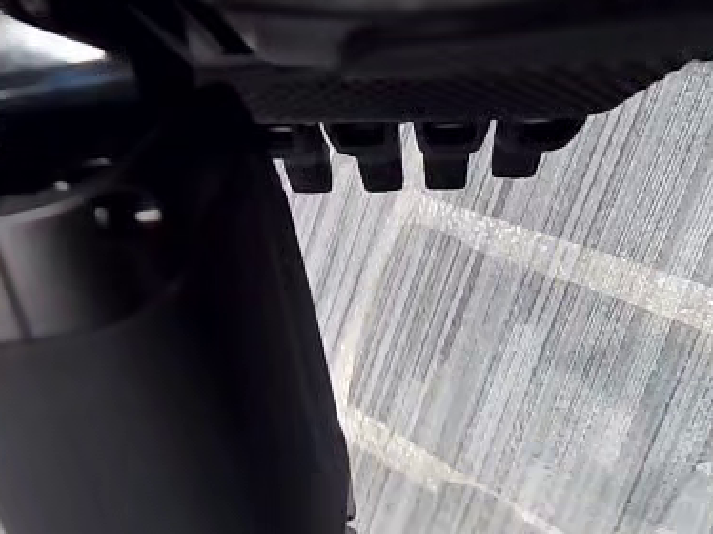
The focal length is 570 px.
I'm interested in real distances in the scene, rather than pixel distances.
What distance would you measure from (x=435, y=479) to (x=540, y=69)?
0.63 metres

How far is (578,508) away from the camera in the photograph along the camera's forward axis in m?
0.55

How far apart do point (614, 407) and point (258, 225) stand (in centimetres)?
56.3

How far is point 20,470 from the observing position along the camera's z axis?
0.159ft

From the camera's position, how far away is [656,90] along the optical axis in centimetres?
55.1

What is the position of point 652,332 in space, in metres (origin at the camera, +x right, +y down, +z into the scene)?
(0.283, 0.063, 0.531)

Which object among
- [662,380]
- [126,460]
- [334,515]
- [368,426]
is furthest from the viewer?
[368,426]

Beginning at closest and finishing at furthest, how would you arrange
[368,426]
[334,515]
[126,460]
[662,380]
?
1. [126,460]
2. [334,515]
3. [662,380]
4. [368,426]

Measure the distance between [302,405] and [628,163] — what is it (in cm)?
57.9

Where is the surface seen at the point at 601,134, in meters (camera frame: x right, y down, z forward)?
(0.252, -0.135, 0.573)

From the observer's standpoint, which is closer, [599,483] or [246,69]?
[246,69]

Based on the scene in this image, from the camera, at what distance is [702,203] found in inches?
20.49

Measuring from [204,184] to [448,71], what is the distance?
2.8 cm

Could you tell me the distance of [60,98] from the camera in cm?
5.2

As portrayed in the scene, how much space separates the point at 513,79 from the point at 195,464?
5.2 centimetres

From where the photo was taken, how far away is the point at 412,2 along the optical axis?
0.05 m

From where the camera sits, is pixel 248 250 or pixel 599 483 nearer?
pixel 248 250

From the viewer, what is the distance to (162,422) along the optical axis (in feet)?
0.16

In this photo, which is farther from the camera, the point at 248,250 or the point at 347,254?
the point at 347,254

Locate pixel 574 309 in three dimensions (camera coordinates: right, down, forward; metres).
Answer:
(0.223, 0.044, 0.569)

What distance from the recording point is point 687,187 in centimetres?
52.8

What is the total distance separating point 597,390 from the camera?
0.55 m

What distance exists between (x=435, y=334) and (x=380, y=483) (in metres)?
0.19
